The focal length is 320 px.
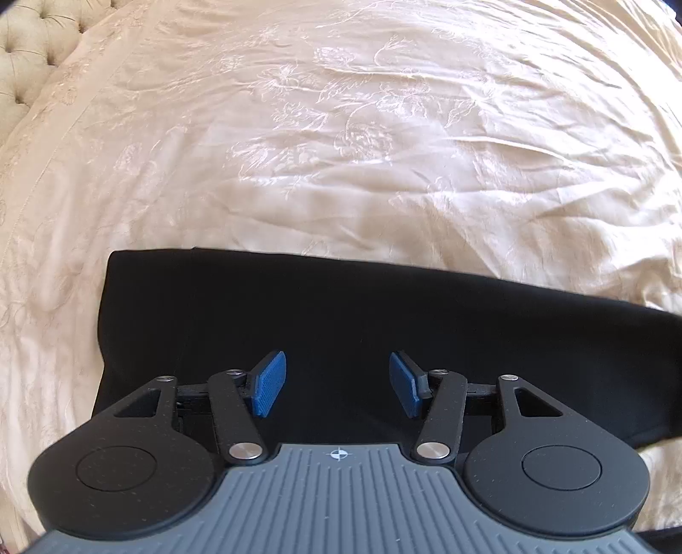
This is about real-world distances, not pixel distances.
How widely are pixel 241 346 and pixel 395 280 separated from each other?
0.347 feet

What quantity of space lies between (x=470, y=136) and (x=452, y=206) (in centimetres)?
7.5

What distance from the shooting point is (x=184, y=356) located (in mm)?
194

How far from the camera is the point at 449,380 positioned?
94 millimetres

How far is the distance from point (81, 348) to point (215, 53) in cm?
40.9

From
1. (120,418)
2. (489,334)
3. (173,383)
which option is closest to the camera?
(120,418)

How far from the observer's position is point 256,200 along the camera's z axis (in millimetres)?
225

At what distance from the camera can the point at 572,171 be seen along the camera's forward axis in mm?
194

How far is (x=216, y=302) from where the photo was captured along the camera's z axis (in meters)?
0.202

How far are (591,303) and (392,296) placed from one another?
145mm

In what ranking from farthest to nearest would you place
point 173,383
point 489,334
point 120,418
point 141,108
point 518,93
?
point 141,108, point 518,93, point 489,334, point 173,383, point 120,418

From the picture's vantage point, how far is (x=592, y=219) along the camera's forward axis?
0.181 metres

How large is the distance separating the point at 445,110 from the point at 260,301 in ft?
0.709

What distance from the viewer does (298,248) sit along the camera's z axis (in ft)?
0.681

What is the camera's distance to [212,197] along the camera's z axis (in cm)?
23.4

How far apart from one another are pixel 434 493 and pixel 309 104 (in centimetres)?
29.4

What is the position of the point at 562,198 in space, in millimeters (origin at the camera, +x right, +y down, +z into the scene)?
(171, -65, 190)

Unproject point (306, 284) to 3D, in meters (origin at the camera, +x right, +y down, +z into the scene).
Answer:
(-0.020, 0.001, 0.197)

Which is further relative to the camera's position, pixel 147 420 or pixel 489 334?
pixel 489 334

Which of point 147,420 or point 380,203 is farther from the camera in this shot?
point 380,203

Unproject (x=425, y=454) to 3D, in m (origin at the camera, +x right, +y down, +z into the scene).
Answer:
(0.018, 0.036, 0.058)

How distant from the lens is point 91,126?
0.328 meters

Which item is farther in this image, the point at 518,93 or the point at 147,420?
the point at 518,93
